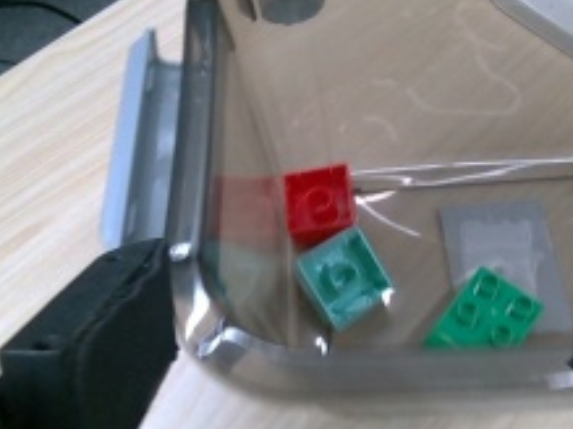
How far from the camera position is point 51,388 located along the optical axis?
6.6 cm

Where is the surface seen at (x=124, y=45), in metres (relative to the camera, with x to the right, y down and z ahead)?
(-0.102, -0.106, 0.374)

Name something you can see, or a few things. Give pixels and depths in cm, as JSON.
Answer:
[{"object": "teal brick", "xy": [344, 275], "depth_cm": 25.3}, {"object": "red brick", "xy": [320, 200], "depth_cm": 27.2}, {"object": "green brick", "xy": [485, 312], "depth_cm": 23.1}]

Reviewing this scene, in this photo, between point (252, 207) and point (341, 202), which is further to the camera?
point (341, 202)

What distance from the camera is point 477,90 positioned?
0.31m

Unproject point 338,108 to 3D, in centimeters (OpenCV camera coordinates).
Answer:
(2.7, -5.3, 29.0)

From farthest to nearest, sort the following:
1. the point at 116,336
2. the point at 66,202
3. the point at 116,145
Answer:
the point at 66,202 > the point at 116,145 > the point at 116,336

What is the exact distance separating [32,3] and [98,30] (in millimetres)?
1172

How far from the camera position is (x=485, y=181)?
28.9 centimetres

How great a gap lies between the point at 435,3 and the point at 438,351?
18.3cm

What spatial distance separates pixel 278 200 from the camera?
10.43 inches

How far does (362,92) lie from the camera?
286mm

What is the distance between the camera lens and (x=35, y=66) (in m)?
0.37

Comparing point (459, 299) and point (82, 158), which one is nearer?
point (459, 299)

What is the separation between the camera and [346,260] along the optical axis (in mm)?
253

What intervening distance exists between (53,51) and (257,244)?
9.69 inches

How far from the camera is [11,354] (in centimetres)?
6.6

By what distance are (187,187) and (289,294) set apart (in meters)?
0.13
